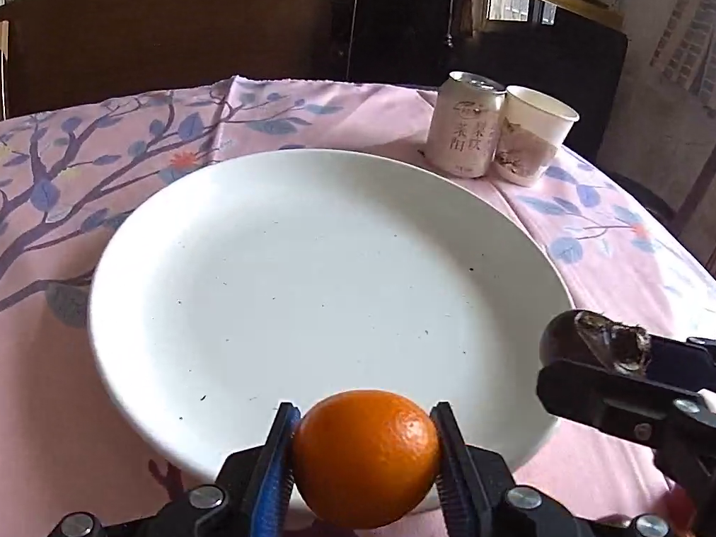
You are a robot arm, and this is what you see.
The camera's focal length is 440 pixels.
Measure the width of the small orange seen at <366, 448> from the image. Give it in centimetres. Tell me briefly.
I'd say 3.5 cm.
Tell me the distance from the viewpoint to the white plate. Give it in centimetres. Tell me briefly.
Around 25.0 cm.
I'd like to know which is nearer the camera: the small orange seen at <366, 448> or the pink patterned cloth. Tell me briefly.
The closer one is the small orange.
